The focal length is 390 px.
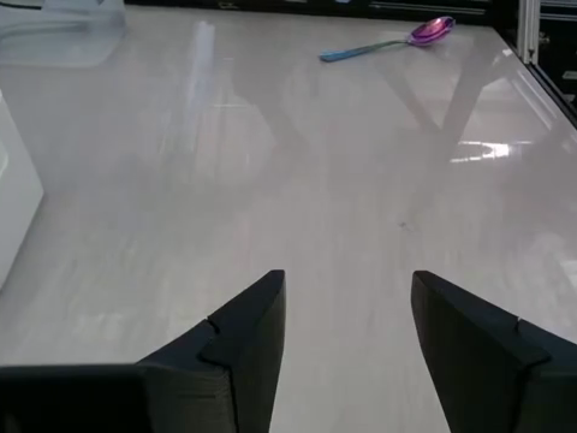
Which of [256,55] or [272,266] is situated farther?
[256,55]

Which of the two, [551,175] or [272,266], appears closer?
[272,266]

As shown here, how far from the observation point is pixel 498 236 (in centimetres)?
31.0

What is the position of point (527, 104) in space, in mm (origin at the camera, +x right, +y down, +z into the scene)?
(288, -136, 451)

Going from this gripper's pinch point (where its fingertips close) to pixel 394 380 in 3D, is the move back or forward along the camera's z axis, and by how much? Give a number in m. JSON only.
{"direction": "forward", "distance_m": 0.127}

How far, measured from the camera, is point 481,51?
53.9 centimetres

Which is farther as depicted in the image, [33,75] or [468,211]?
[33,75]

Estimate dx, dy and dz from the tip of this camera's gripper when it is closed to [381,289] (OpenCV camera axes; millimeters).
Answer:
(50, 32, 166)

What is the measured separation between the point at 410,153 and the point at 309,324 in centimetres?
20.8

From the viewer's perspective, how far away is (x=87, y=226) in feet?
0.988

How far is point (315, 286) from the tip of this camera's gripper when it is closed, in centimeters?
16.9

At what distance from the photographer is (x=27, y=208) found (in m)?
0.291

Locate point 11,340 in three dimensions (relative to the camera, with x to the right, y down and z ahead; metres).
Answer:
(-0.167, 0.075, 0.242)

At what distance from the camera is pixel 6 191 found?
0.866 feet

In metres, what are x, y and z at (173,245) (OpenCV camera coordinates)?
(-0.084, 0.022, 0.292)

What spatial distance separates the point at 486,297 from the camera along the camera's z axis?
0.273 m

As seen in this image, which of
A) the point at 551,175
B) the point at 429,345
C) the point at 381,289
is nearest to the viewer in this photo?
the point at 429,345

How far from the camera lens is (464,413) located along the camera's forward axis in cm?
7.5

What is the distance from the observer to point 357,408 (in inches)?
8.85

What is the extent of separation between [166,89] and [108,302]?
10.06 inches

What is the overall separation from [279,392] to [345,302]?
74 mm

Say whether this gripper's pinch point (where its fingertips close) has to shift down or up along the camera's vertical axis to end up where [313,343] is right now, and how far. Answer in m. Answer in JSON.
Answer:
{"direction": "down", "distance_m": 0.061}

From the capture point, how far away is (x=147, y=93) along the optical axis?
0.421m

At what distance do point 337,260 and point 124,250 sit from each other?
0.509 feet

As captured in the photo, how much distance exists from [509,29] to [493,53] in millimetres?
91

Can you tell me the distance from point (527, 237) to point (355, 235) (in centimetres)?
14.6

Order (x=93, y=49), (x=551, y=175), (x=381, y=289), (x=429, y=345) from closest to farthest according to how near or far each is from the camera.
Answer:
(x=429, y=345) < (x=381, y=289) < (x=551, y=175) < (x=93, y=49)
